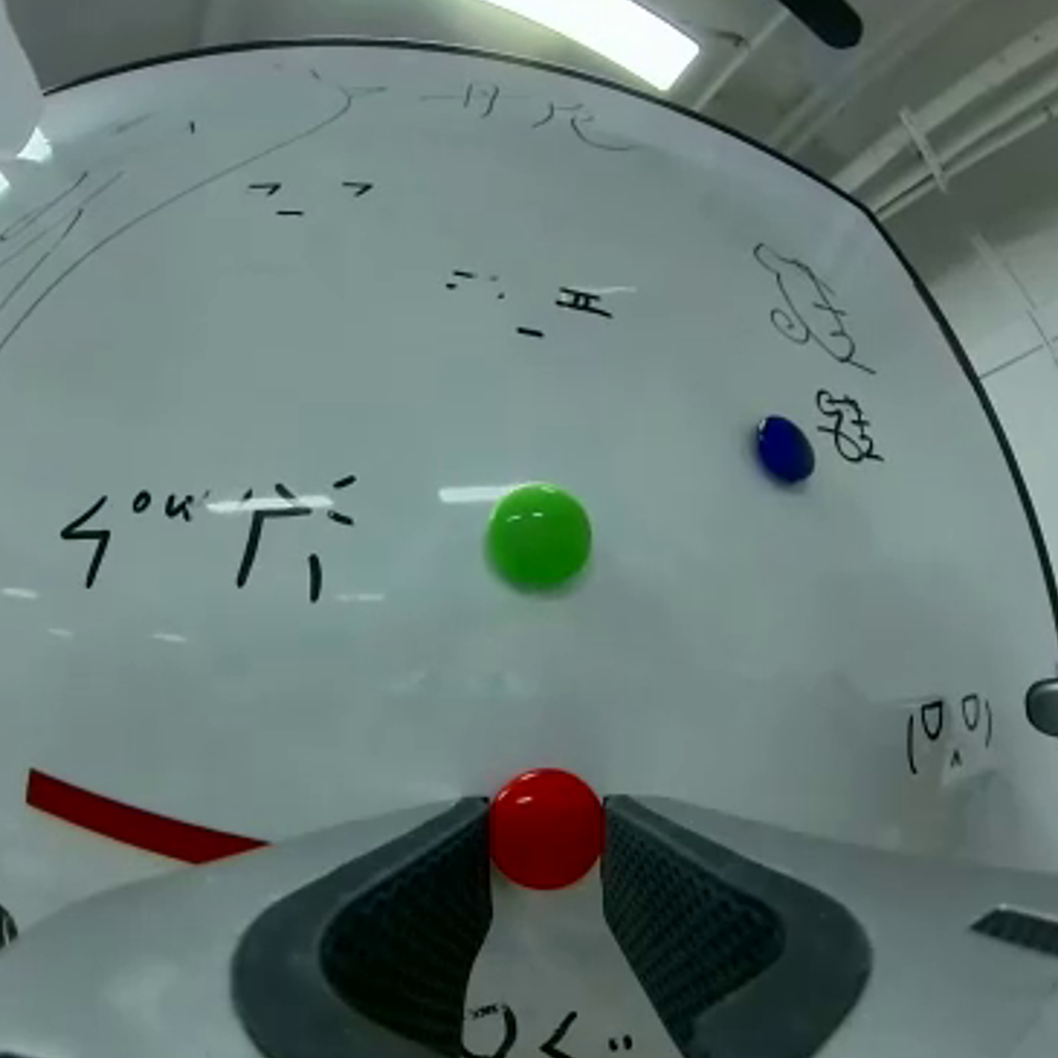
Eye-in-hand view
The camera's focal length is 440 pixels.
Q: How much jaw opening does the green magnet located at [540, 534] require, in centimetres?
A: 2.9 centimetres
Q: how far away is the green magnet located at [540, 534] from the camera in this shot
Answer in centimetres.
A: 11.9 centimetres
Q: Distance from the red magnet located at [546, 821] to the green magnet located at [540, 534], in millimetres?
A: 79 millimetres
